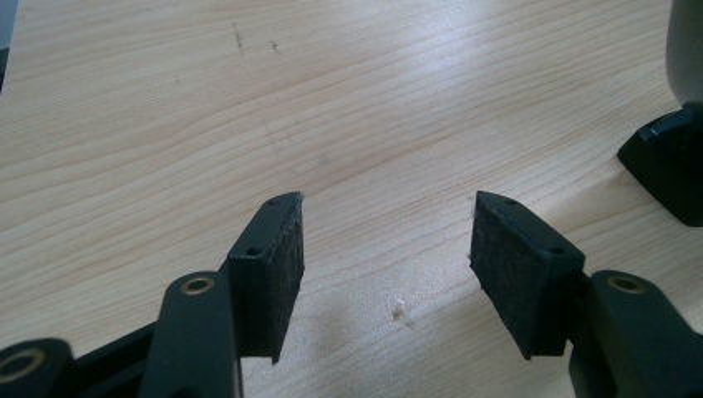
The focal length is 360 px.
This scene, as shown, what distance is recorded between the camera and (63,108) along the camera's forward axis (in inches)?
8.41

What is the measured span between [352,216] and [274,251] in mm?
87

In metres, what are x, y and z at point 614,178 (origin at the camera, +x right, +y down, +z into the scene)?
(0.119, -0.009, 0.162)

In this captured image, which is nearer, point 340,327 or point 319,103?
point 340,327

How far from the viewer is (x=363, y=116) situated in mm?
193

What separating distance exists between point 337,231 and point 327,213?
0.010 meters

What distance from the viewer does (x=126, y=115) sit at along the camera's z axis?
0.207 meters

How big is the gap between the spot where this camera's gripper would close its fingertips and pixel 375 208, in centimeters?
4.9

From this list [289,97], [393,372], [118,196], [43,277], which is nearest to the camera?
[393,372]

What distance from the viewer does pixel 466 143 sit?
17.8cm

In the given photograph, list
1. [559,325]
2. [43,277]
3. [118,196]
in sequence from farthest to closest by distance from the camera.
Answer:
[118,196] > [43,277] > [559,325]

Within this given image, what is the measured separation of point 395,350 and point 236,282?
0.080 meters

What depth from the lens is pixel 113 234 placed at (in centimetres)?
16.5

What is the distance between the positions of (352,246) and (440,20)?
0.167 m

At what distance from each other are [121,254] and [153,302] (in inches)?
1.21

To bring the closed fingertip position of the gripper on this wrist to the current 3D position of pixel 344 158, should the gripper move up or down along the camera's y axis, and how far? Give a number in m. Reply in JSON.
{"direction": "up", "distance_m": 0.027}

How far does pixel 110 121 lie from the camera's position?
8.07 inches

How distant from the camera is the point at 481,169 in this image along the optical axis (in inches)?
6.67

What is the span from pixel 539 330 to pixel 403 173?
0.106 metres

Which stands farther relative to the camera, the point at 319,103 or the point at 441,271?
the point at 319,103

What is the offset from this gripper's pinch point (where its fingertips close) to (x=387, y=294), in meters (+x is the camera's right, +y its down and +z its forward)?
(0.004, 0.030, 0.028)

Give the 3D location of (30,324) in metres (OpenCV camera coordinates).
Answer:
(-0.131, 0.051, 0.145)

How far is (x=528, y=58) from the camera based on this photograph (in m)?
0.208

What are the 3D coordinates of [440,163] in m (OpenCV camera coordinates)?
(0.042, -0.017, 0.173)

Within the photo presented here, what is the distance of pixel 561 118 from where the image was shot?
183 millimetres

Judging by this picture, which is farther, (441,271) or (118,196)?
(118,196)

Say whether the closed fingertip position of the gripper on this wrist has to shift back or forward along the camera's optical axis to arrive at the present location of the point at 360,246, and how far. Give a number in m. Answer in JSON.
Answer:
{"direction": "forward", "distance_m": 0.040}
